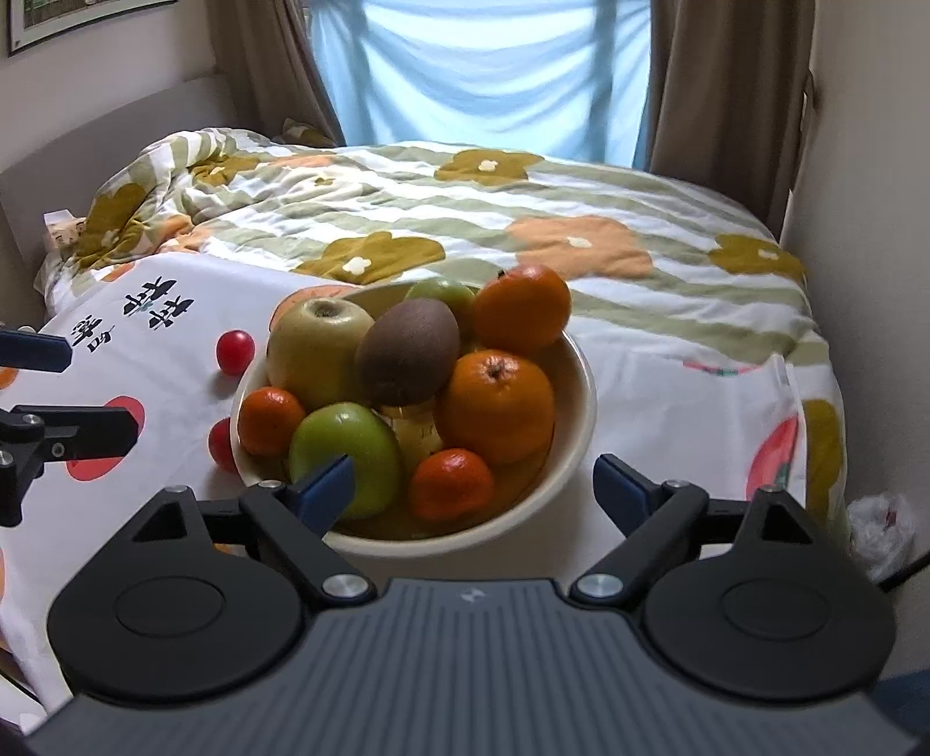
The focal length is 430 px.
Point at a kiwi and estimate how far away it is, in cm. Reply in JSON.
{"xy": [405, 358], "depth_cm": 19.5}
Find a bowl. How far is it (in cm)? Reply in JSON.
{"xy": [563, 360], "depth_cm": 24.0}
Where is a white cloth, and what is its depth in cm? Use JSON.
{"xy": [669, 418], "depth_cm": 24.9}
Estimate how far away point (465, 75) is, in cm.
132.6
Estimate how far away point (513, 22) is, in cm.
114.9
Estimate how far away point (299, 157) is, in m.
1.244
